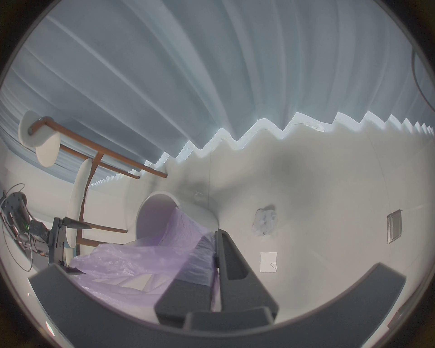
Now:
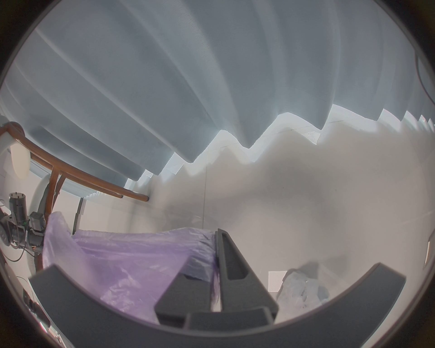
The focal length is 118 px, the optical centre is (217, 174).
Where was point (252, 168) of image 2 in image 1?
[239, 153]
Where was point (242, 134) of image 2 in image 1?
[233, 132]
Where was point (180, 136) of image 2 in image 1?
[196, 132]
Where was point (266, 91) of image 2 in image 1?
[248, 107]
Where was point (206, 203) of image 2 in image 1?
[211, 174]
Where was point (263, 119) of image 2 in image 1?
[247, 123]
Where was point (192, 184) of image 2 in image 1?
[201, 163]
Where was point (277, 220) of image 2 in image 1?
[252, 181]
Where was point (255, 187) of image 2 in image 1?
[241, 164]
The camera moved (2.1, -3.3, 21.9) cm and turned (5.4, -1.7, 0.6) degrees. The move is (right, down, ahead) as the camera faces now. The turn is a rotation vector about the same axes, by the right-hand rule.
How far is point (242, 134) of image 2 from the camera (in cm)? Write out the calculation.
Same point in image 1: (233, 132)
Lens distortion: small
With the camera's turn undone = (233, 132) rotated by (-5.4, 1.7, -0.6) degrees = (236, 144)
Parallax in y = 144 - 134 = 10 px
Pixels from centre = 144 - 174 = -30 px
Depth = (focal length · move down - pixels from centre · move ahead) / parallax = (118 · (-3.3) - (-30) · 21.9) / 10 = (-389.4 - (-657)) / 10 = 267.6 / 10 = 26.8 cm
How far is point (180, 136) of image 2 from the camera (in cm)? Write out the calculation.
Same point in image 1: (196, 132)
Lens distortion: small
With the camera's turn undone = (196, 132) rotated by (-5.4, 1.7, -0.6) degrees = (200, 145)
Parallax in x = 200 - 180 = 20 px
Pixels from centre = 200 - 217 = -17 px
Depth = (focal length · move right - pixels from centre · move ahead) / parallax = (118 · 2.1 - (-17) · 21.9) / 20 = (247.8 - (-372.3)) / 20 = 620.1 / 20 = 31.0 cm
